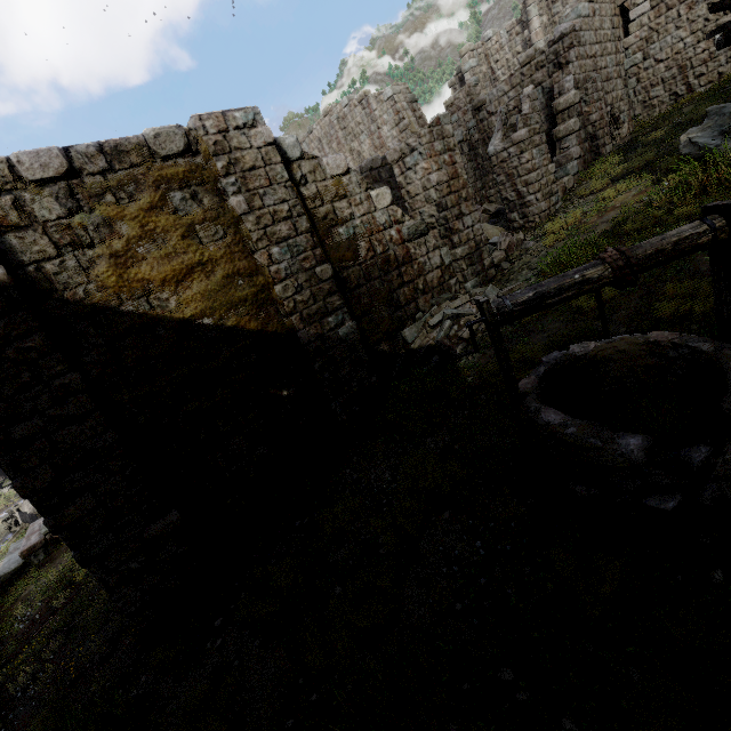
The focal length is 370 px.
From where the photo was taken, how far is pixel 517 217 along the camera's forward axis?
42.8 ft

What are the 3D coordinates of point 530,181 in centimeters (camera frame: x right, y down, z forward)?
(547, -611, 1211)

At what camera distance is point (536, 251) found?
10.4 meters

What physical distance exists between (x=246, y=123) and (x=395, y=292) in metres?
4.62

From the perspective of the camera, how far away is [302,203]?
23.9 feet

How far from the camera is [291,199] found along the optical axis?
712 centimetres

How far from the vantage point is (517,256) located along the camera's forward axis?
1096 centimetres

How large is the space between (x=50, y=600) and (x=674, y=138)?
72.0 feet

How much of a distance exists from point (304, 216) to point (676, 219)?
7.24 meters

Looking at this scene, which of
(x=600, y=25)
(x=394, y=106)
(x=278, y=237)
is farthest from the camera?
(x=394, y=106)

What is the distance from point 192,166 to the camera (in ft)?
20.9

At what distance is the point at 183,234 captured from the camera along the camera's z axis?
6309mm

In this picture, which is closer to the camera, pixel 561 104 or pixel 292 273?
pixel 292 273

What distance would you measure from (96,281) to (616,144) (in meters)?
21.3

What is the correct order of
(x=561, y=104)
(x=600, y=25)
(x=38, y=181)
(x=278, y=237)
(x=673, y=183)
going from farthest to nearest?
(x=600, y=25) > (x=561, y=104) > (x=673, y=183) > (x=278, y=237) > (x=38, y=181)

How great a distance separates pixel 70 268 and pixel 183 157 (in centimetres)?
262

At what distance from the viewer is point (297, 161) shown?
7.53m

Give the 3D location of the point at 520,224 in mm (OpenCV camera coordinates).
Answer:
(5544, -5053, 13094)

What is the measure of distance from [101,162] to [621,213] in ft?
36.0

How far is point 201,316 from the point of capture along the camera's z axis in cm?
650

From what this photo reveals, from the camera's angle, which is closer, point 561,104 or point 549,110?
point 561,104

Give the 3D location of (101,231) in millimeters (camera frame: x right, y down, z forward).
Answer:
(-4123, -2093, 5699)

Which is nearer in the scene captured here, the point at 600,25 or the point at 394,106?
the point at 600,25
